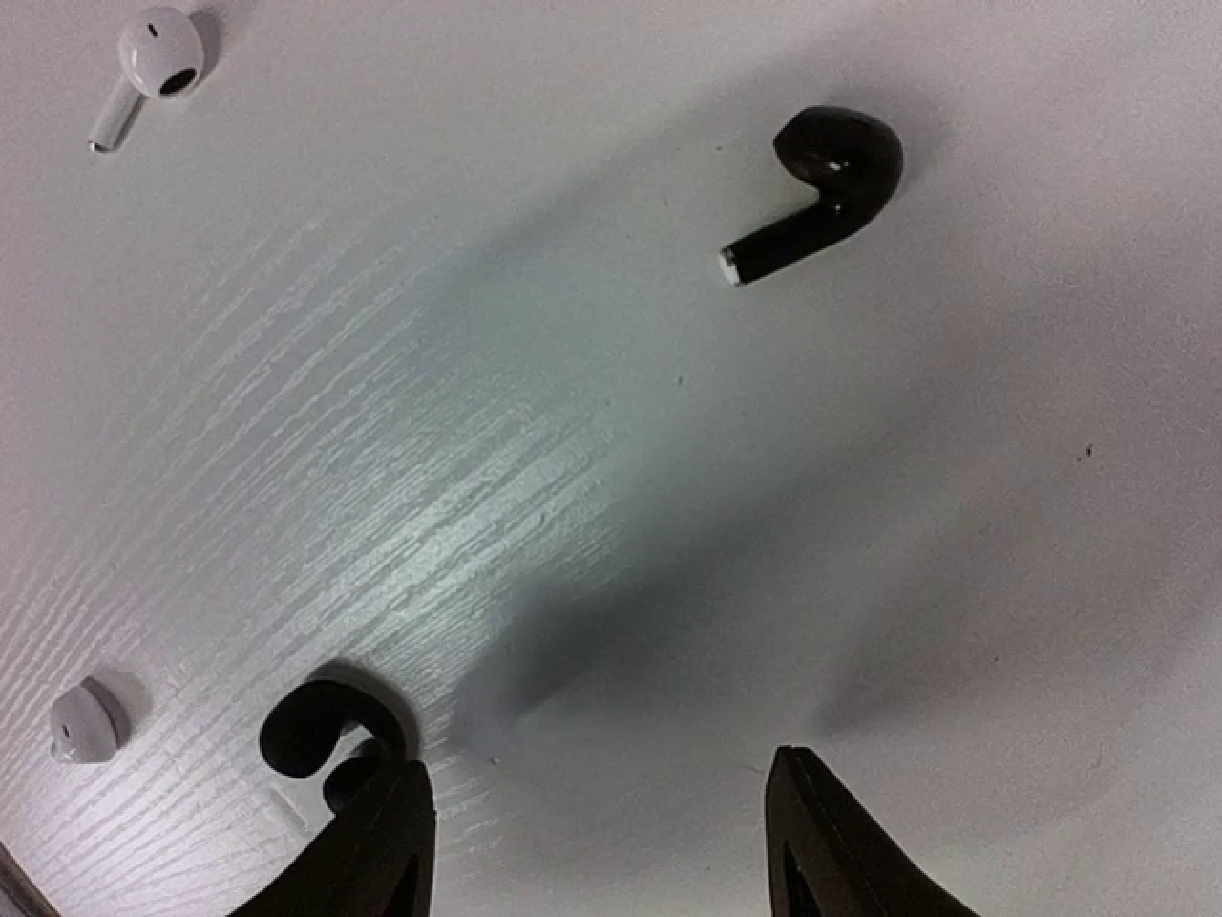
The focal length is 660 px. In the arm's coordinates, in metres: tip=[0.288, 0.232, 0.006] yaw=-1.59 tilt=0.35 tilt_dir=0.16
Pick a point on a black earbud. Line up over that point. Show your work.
Black earbud: pixel (325, 726)
Spot straight below the gripper: (597, 761)
Error right in the picture ≈ -0.046 m
Error up in the picture ≈ 0.005 m
Picture right, in the arm's axes = (cos(yaw), sin(yaw)) = (cos(-1.59), sin(-1.59)) = (-0.019, -1.000)
Picture up, in the arm's axes = (-sin(yaw), cos(yaw)) = (1.000, -0.019)
Move = error right × picture right + error up × picture up = -0.046 × (-0.019, -1.000) + 0.005 × (1.000, -0.019) = (0.006, 0.046) m
Target = tip + move = (0.288, 0.232) + (0.006, 0.046) = (0.294, 0.278) m
Distance to move = √(0.006² + 0.046²) = 0.046 m
Lined up to begin with (within 0.02 m)? 0.046 ≥ 0.02, so no
